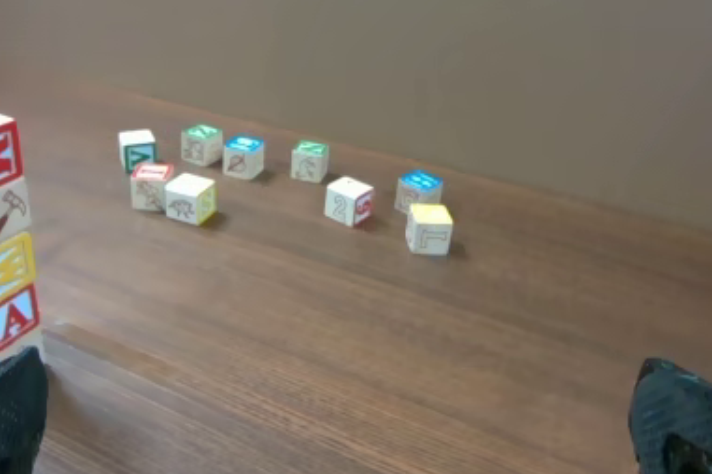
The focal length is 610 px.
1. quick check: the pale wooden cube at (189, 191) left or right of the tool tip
left
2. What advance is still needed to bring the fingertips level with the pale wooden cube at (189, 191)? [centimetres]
about 36.3 centimetres
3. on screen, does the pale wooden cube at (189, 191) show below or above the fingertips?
above
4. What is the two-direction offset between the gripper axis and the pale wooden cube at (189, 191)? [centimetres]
left: 12.4 centimetres, down: 15.1 centimetres
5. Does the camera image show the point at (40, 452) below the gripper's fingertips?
yes
